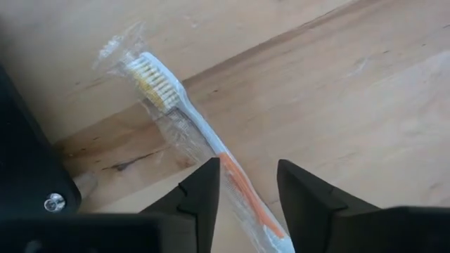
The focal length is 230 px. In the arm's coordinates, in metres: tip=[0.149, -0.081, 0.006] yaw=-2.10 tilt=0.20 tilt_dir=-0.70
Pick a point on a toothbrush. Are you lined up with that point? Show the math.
Toothbrush: at (162, 88)
Going straight down, the gripper lands at: (242, 154)
Offset right in the image ≈ -0.043 m
Offset up in the image ≈ 0.038 m
Image right, in the arm's axes = (cos(yaw), sin(yaw)) = (cos(-2.10), sin(-2.10)) = (-0.505, -0.863)
Image up, in the arm's axes = (-sin(yaw), cos(yaw)) = (0.863, -0.505)
Move = offset right * image right + offset up * image up = -0.043 * (-0.505, -0.863) + 0.038 * (0.863, -0.505) = (0.055, 0.018) m
Target = tip + move = (0.149, -0.081) + (0.055, 0.018) = (0.204, -0.063) m
Length of the move = sqrt(0.055^2 + 0.018^2) = 0.058 m
Lined up (within 0.02 m)? 0.058 >= 0.02, so no
